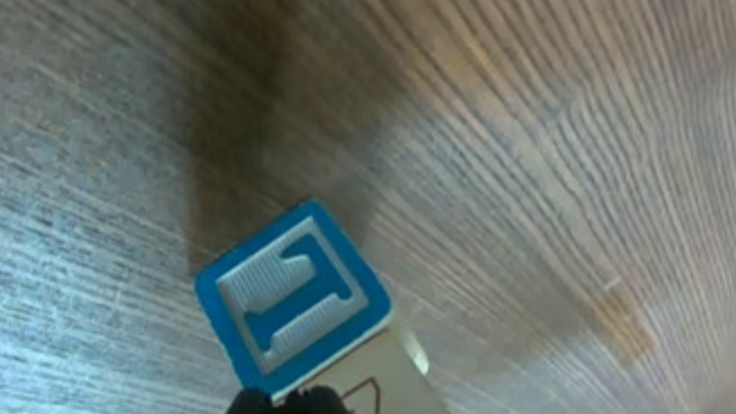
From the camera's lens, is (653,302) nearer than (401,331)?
No

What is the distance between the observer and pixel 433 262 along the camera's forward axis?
0.18 meters

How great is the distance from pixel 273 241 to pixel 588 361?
191 mm

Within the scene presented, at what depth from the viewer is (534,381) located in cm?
27.6

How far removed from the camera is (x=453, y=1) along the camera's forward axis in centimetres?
12.7

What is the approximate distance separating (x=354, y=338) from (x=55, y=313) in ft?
0.18

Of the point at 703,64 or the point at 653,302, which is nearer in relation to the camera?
the point at 703,64

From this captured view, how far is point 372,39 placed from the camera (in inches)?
4.86

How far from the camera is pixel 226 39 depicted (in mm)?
108

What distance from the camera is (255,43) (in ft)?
0.36

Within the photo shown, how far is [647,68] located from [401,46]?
7.5 cm

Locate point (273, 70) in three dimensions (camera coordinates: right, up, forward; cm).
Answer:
(-1.6, 2.2, 11.7)

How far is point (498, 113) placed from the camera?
15.6cm

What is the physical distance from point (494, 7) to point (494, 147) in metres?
0.04

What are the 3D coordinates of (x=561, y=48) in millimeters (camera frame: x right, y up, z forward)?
(39, 33, 152)

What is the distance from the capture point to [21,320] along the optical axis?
0.12 m

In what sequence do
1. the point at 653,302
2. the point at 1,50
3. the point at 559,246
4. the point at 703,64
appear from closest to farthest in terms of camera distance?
1. the point at 1,50
2. the point at 703,64
3. the point at 559,246
4. the point at 653,302

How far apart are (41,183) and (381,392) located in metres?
0.06

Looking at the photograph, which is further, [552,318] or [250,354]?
[552,318]

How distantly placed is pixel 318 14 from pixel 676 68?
106 mm

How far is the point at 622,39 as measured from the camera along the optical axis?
162 millimetres

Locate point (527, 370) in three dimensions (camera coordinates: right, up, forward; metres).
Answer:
(0.055, -0.056, 0.265)

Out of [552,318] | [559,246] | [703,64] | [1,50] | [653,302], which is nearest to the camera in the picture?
[1,50]
